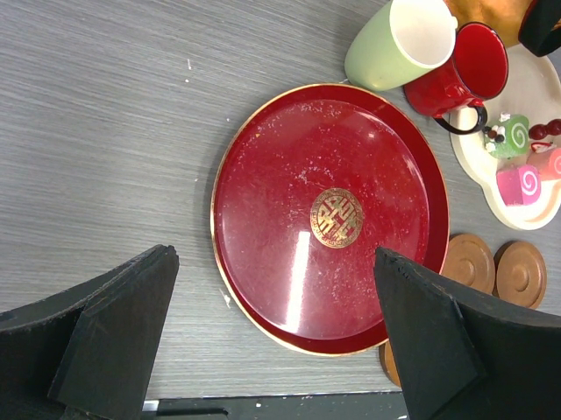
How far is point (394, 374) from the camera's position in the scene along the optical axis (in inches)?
16.35

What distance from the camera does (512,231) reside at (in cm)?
51.6

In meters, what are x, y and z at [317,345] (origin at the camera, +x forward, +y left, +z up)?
(0.377, -0.040, -0.147)

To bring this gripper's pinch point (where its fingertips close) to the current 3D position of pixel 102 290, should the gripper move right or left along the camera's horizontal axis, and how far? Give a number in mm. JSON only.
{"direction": "left", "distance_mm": 45}

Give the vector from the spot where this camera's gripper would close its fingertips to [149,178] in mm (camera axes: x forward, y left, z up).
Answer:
(183, 124, 51)

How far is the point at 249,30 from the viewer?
37.5 cm

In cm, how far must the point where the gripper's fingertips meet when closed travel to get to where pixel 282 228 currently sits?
22.8

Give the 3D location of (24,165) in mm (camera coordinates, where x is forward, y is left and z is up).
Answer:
(296, 223, 40)

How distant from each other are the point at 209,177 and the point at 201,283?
108 mm

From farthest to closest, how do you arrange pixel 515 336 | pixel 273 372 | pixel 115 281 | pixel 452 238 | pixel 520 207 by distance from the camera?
pixel 520 207
pixel 452 238
pixel 273 372
pixel 115 281
pixel 515 336

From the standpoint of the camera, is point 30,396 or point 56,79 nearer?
point 30,396

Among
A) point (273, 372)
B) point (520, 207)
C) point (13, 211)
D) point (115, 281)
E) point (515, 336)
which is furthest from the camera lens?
point (520, 207)

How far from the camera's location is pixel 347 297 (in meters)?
0.403

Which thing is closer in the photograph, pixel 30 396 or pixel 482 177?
pixel 30 396

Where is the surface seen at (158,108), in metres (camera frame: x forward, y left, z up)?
(0.338, 0.121, 0.103)

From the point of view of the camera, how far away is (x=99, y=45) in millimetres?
320

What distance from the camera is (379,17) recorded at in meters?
0.332

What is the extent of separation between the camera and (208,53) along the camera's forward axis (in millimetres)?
358

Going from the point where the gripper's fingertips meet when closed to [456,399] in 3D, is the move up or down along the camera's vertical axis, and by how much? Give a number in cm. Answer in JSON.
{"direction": "down", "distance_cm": 2.7}

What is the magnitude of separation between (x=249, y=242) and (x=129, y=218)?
0.393ft

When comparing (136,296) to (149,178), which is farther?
(149,178)

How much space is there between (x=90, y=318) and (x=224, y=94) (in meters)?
0.319

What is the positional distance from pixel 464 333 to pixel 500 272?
0.495 meters

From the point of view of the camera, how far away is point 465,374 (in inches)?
3.08

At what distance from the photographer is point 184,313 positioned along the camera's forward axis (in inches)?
13.41

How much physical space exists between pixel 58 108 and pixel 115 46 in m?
0.080

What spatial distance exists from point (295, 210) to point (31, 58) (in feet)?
0.934
